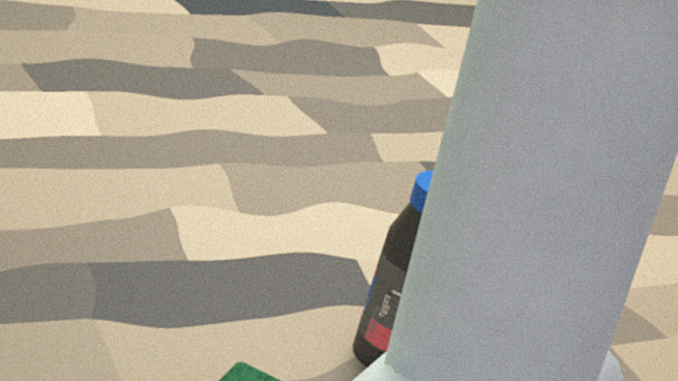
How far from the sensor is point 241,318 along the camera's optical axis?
0.73 metres

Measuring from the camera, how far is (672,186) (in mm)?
1038

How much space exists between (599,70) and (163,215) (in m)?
0.56

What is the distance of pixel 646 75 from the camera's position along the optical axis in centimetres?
27.7

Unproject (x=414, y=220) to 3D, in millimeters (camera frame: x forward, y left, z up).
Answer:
(678, -40, -16)

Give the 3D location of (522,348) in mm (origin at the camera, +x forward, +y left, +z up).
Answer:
(308, -45, -38)

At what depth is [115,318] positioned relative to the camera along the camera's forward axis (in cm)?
69.9

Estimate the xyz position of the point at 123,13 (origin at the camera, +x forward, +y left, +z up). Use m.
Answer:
(1.069, 0.182, 0.149)

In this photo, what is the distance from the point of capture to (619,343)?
806mm

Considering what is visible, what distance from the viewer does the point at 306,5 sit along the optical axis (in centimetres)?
119.3

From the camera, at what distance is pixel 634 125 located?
28.3cm

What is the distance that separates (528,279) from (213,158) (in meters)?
0.60

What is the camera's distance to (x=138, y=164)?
85.4cm

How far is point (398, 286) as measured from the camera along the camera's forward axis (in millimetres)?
688

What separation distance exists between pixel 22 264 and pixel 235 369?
6.29 inches
